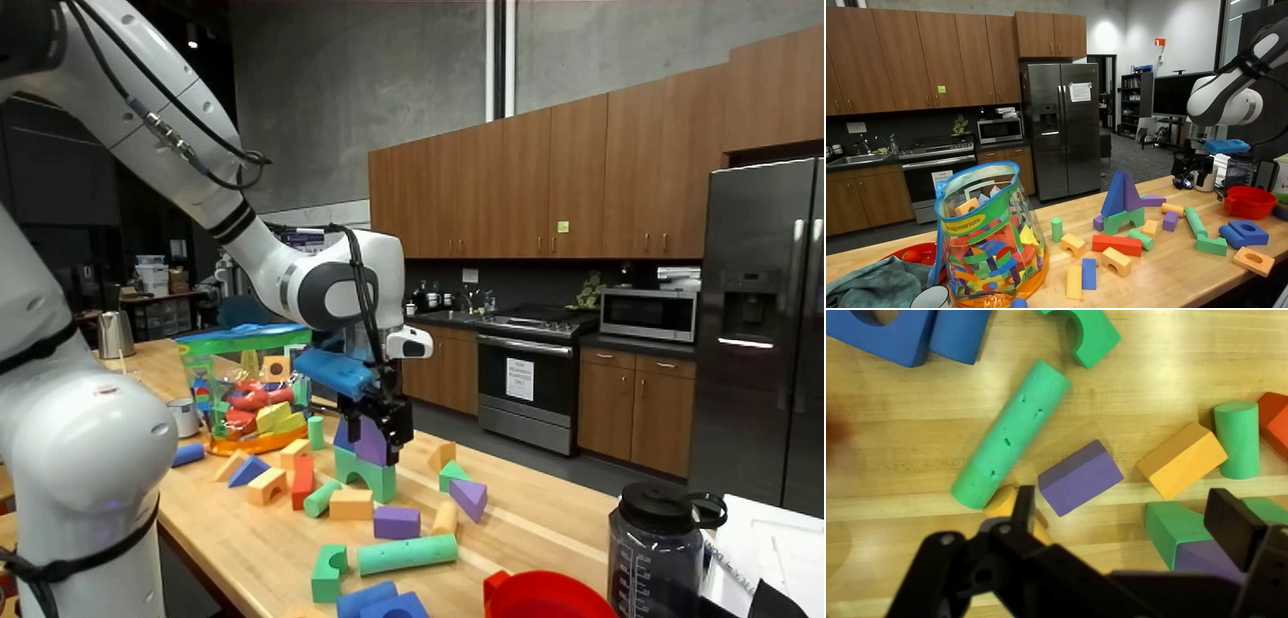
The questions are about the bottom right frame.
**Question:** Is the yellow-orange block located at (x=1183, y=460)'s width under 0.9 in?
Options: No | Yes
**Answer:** No

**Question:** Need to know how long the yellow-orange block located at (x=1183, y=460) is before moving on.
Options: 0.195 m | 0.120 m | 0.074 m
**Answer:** 0.074 m

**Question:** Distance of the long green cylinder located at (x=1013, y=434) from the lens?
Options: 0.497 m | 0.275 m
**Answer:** 0.275 m

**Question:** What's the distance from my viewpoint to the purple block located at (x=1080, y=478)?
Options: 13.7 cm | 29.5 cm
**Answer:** 29.5 cm

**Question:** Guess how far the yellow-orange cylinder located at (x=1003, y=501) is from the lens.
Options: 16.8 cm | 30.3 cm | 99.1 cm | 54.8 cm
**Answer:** 30.3 cm

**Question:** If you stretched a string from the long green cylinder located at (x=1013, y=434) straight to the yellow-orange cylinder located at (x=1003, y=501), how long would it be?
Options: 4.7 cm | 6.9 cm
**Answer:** 6.9 cm

